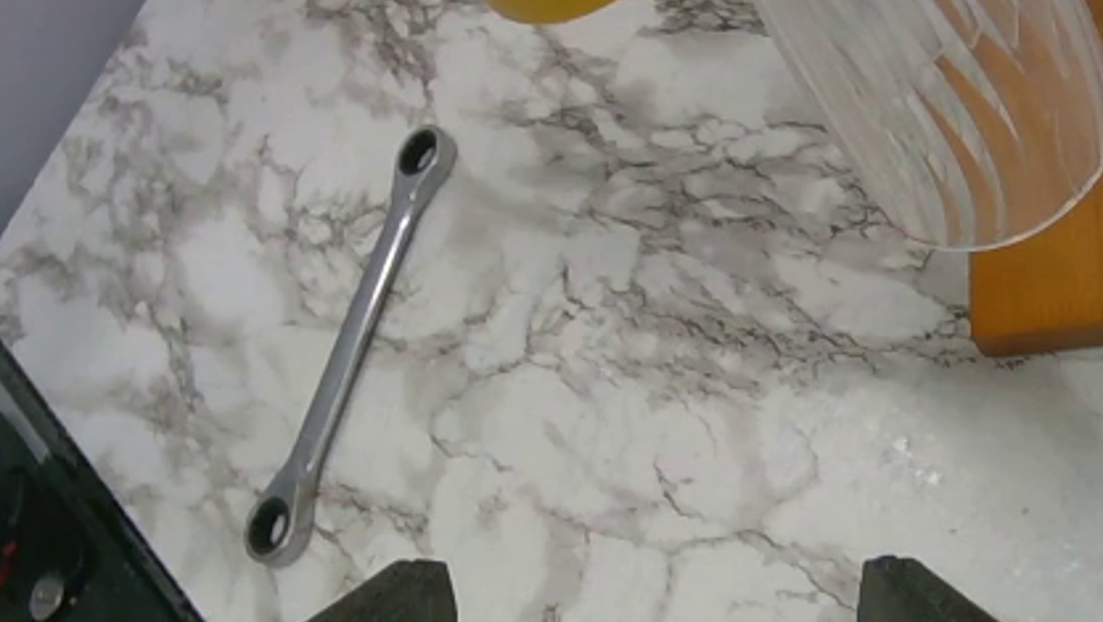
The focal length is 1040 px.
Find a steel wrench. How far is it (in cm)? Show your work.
Pixel: (281, 520)
Opposite edges: (264, 563), (442, 132)
Apparent size = √((442 - 264)² + (563 - 132)²) = 466 px
Actual size ≈ 22.9 cm
Distance from the camera = focal length × actual size / apparent size = 1040 × 22.9 / 466 = 51.1 cm
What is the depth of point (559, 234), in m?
0.47
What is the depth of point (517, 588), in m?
0.42
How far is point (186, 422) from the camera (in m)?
0.58
